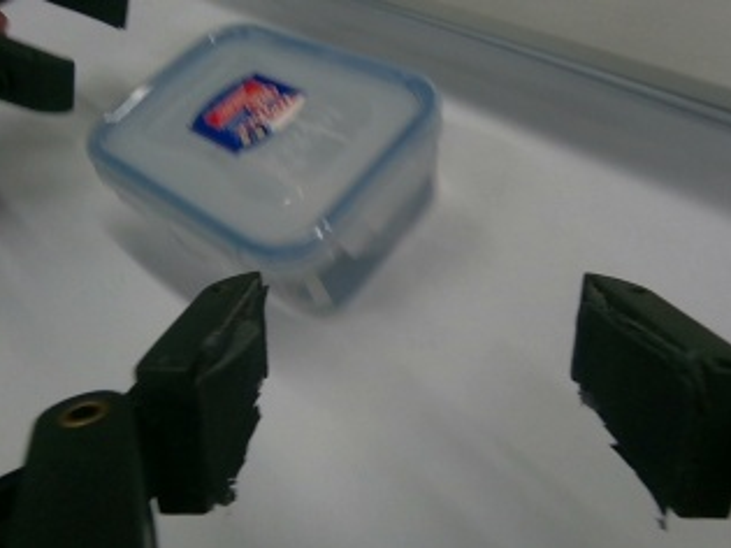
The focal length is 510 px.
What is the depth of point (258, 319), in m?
0.09
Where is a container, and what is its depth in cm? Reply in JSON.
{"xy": [268, 147], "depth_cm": 17.2}
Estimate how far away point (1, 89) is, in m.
0.19
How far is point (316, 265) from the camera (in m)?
0.15
